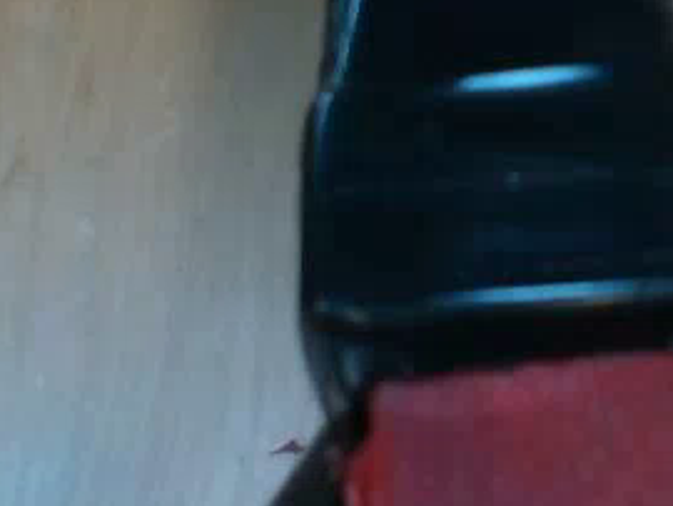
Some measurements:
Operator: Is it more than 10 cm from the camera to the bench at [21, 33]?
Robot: yes
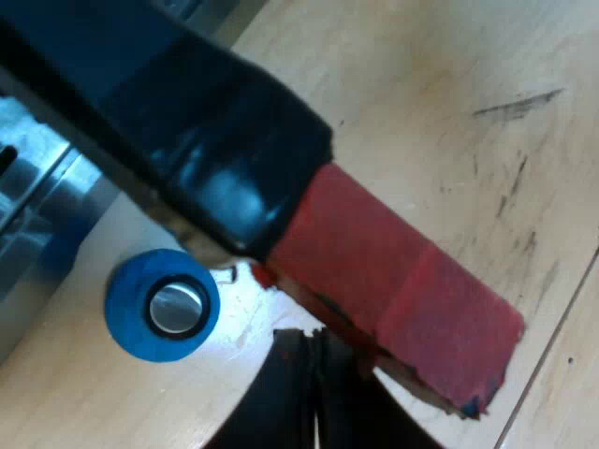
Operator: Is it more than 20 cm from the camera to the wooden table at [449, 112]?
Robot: yes
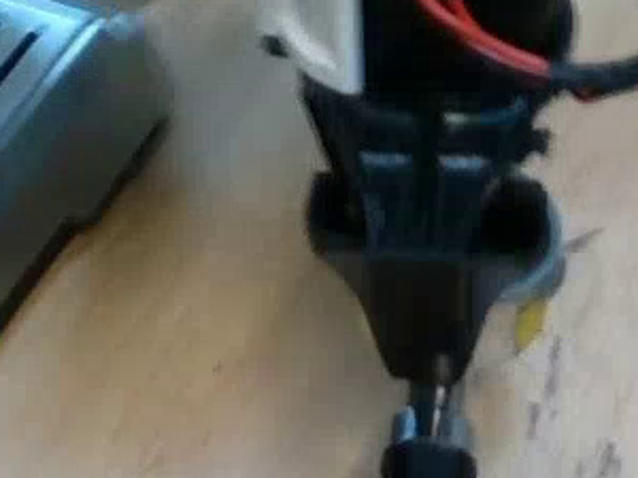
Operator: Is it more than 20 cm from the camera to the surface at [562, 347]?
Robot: yes
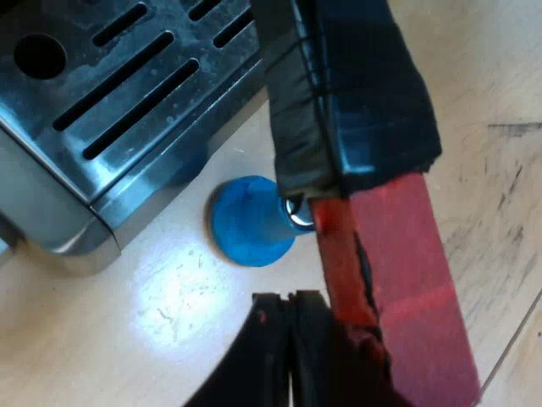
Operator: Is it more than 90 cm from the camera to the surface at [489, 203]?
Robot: no
